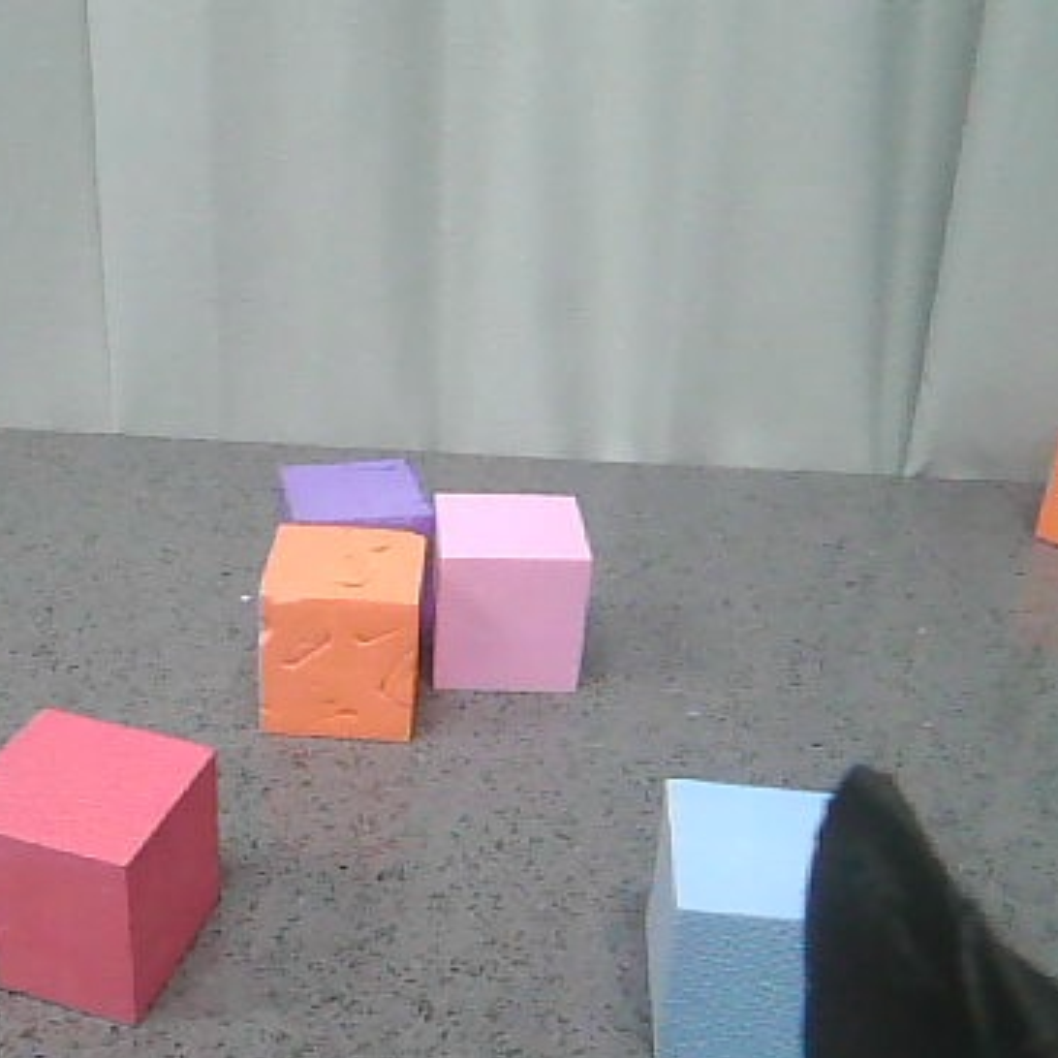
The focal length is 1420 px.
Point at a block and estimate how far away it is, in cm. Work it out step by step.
Pixel: (82, 835)
Edges: (39, 996), (114, 724)
Apparent size = √((114 - 39)² + (996 - 724)²) = 282 px
True size ≈ 8.3 cm
Depth = focal length · true size / apparent size = 1420 · 8.3 / 282 = 41.8 cm
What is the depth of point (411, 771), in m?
0.535
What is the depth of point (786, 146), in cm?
71.4
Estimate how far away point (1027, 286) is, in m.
0.733
